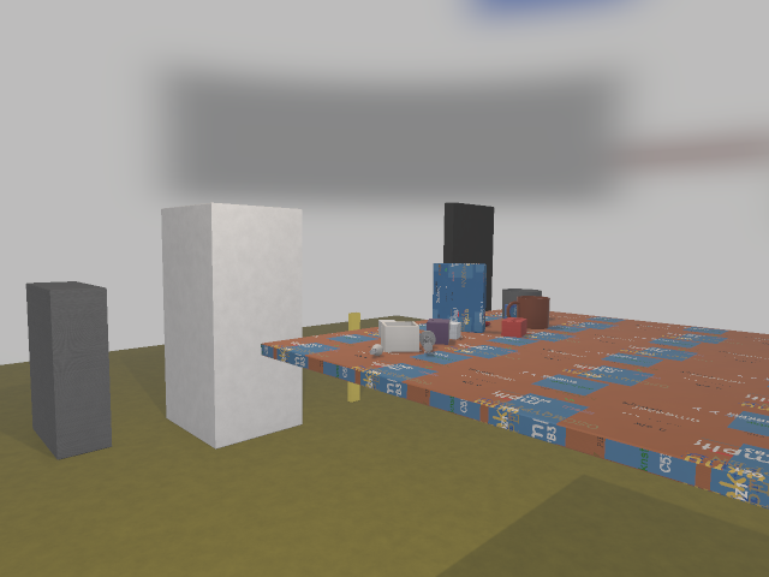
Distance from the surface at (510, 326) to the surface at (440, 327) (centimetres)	23
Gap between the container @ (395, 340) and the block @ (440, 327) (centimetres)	4
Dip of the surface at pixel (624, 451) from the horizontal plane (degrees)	90
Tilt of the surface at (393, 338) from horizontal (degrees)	90
